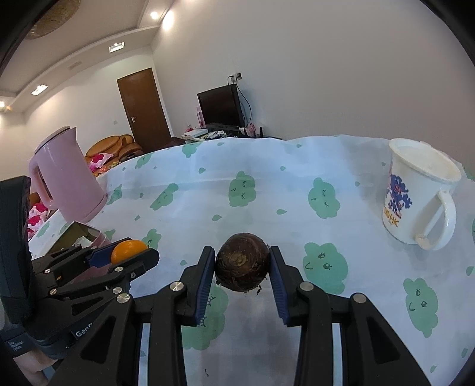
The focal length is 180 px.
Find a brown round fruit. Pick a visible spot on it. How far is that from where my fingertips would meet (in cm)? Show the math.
Where the fingertips would meet: at (241, 254), depth ≈ 12.9 cm
Brown round fruit: at (242, 266), depth ≈ 10.4 cm
Ahead = object depth - fingertip depth = 10.4 - 12.9 = -2.5 cm
Right of the fingertips ≈ 0.0 cm
Down from the fingertips ≈ 0.0 cm
Total distance = √(ahead² + right² + down²) = √((-2.5)² + 0.0² + 0.0²) = 2.5 cm
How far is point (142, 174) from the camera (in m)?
0.358
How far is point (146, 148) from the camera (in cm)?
378.3
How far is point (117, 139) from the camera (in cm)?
299.0
